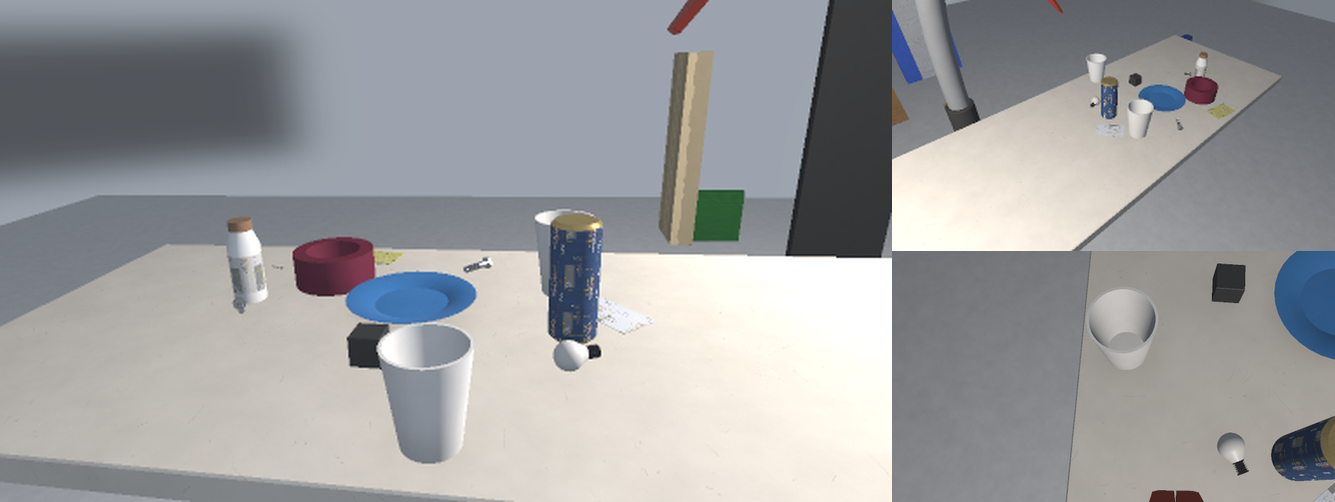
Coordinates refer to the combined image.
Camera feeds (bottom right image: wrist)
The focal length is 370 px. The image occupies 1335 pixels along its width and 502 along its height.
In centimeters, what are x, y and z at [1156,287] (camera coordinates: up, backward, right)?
(11.7, -49.4, 5.7)

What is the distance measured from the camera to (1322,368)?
44.4cm

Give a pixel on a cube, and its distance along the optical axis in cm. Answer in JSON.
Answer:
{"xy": [1228, 283], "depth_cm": 44.9}

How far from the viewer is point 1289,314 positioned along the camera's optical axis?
455 millimetres

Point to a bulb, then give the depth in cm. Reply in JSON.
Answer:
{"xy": [1233, 450], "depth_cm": 39.7}

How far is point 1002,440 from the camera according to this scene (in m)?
1.40

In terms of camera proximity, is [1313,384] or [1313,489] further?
[1313,384]

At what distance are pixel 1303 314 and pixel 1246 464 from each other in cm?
20.2

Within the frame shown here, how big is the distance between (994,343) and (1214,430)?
4.106 ft

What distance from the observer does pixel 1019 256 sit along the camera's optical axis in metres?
1.63

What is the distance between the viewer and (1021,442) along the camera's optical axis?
1.39 meters

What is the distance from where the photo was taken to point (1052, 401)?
143.0cm

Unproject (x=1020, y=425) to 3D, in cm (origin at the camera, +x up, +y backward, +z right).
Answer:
(-18.3, -141.4, -34.6)

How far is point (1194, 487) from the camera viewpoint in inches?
16.41

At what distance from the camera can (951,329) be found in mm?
1553

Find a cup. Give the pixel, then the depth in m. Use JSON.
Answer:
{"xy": [1123, 325], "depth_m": 0.461}

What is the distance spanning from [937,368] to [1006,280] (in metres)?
0.45

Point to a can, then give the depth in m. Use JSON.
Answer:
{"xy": [1332, 450], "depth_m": 0.289}

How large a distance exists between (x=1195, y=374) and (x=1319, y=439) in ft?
0.59
